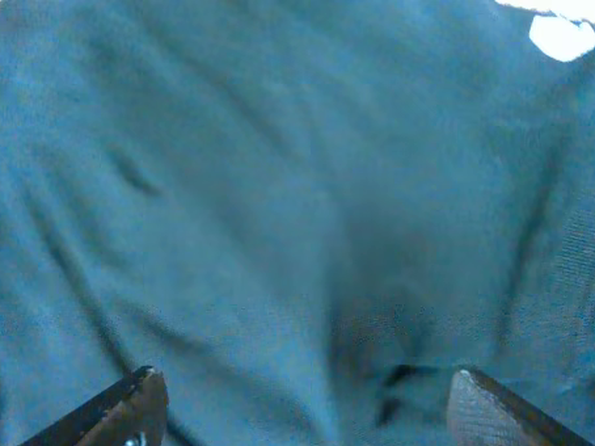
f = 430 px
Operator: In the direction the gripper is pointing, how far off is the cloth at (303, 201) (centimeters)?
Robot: 12 cm forward.
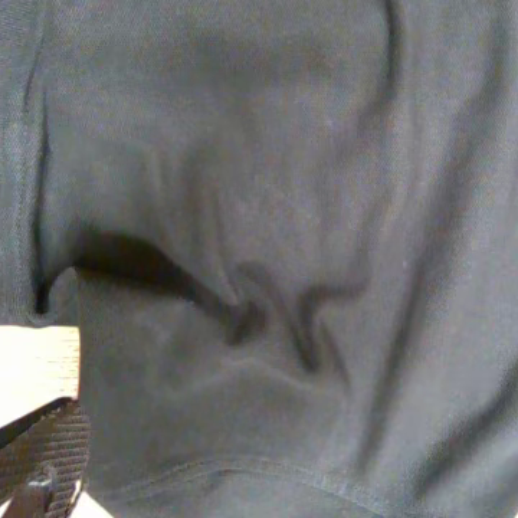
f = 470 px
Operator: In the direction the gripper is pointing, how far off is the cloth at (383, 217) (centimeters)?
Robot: 12 cm forward.
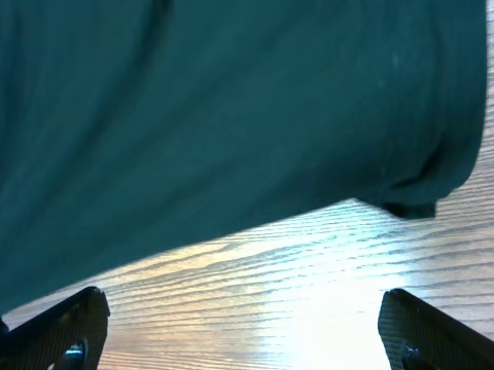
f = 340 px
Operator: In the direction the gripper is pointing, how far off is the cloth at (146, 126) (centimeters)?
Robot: 19 cm forward.
